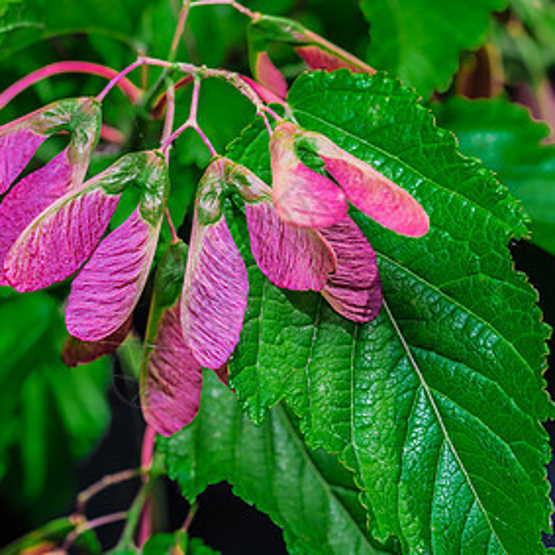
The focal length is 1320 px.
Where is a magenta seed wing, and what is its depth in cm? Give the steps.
Pixel: (214, 295)
Edge pixels: (212, 367), (214, 222)
Size in the image = sqrt((214 - 212)^2 + (367 - 222)^2) = 145 px
Physical size ≈ 2.0 cm
Depth = focal length * physical size / size in the image = 1320 * 2.0 / 145 = 18.2 cm
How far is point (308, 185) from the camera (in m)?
0.170
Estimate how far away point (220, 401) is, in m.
0.227
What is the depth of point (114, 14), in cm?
25.2
